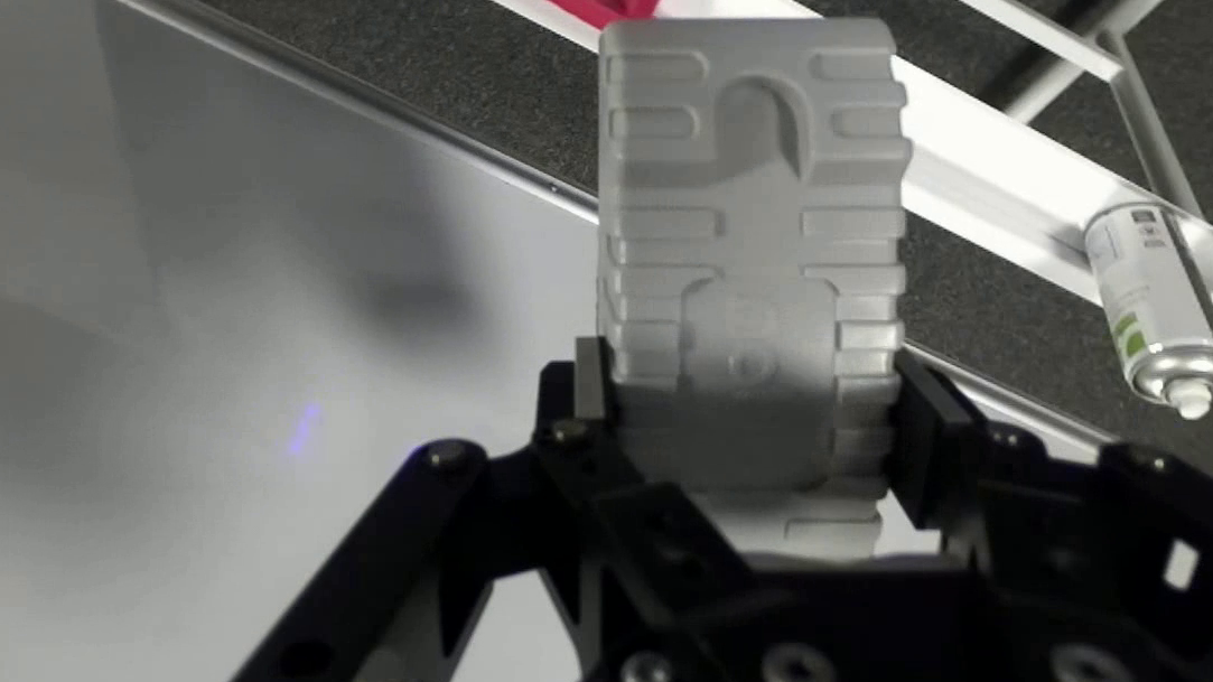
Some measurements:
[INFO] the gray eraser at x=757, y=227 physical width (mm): 54
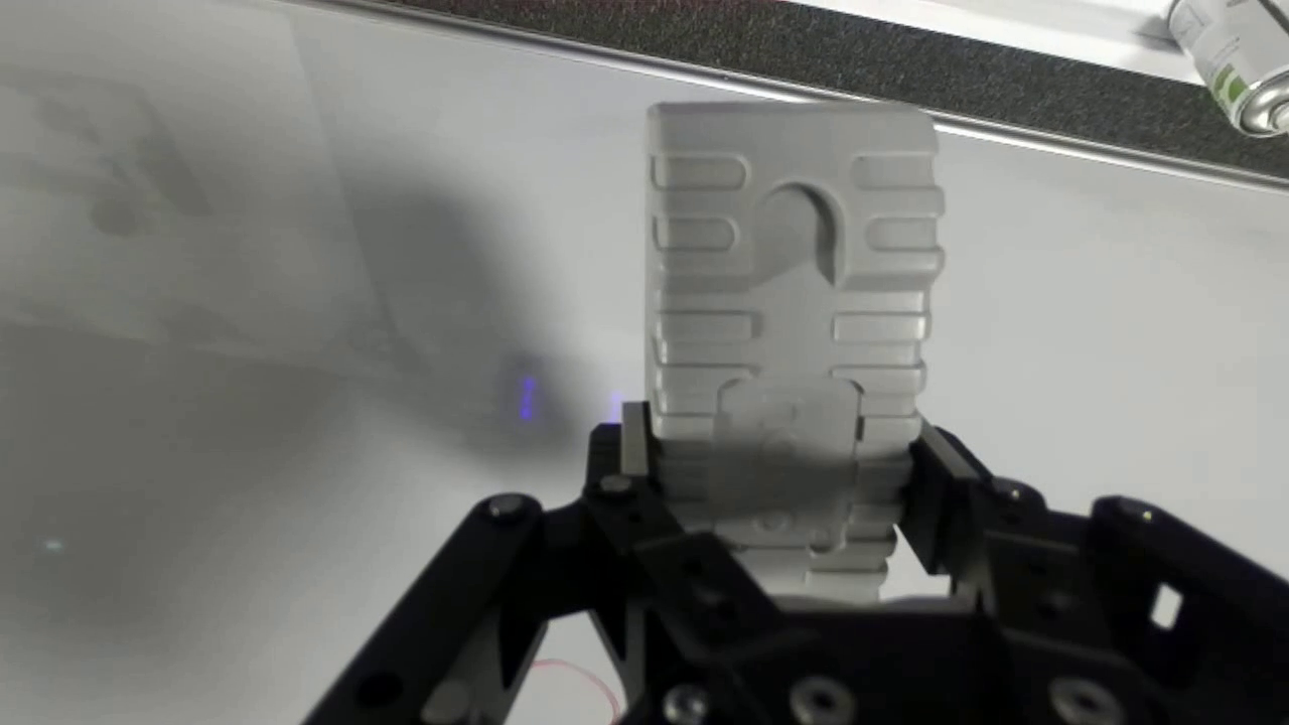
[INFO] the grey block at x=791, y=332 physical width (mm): 53
